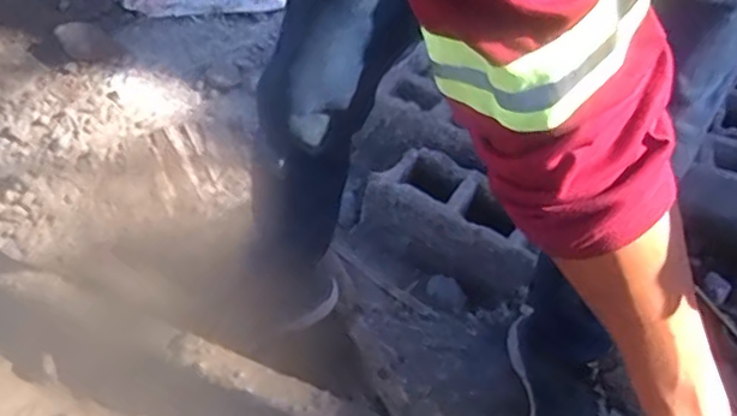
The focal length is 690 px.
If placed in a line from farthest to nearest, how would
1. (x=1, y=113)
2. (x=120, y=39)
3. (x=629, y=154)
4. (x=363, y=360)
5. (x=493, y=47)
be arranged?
1. (x=120, y=39)
2. (x=1, y=113)
3. (x=363, y=360)
4. (x=629, y=154)
5. (x=493, y=47)

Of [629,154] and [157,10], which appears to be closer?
[629,154]

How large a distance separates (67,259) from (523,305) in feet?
2.581

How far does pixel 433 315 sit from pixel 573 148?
0.857 meters

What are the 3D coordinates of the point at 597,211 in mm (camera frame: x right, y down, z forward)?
(121, 2, 364)

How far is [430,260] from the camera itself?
3.999ft

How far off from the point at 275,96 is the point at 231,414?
1.516 feet

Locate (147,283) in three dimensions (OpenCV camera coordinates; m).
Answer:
(-0.374, 0.127, 1.163)

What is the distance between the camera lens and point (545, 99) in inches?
12.59

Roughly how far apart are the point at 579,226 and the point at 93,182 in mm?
1129

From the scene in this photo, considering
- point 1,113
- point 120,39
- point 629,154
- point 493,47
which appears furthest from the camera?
point 120,39

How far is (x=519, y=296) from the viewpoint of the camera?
1.220 metres

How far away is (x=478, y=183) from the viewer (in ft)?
3.828

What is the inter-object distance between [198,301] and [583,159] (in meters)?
0.897

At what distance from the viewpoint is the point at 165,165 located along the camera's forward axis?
1.345m

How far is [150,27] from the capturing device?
1.670 meters

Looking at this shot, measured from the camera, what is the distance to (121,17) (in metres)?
1.683

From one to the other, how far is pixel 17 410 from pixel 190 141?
64.9 centimetres

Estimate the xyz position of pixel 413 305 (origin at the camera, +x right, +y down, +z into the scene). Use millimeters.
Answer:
(78, 169, 1188)

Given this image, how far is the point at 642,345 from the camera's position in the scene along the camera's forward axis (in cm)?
41.9

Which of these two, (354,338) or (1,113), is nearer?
(354,338)

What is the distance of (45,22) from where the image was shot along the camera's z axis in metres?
1.649

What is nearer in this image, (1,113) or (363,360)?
(363,360)
